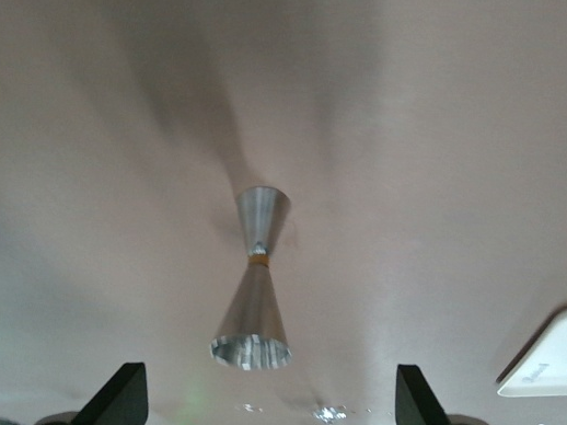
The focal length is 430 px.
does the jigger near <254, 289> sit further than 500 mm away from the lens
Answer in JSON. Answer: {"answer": false}
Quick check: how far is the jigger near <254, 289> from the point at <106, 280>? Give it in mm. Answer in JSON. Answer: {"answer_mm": 220}
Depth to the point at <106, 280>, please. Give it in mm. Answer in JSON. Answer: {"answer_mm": 414}
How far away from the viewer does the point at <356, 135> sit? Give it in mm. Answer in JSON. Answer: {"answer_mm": 264}
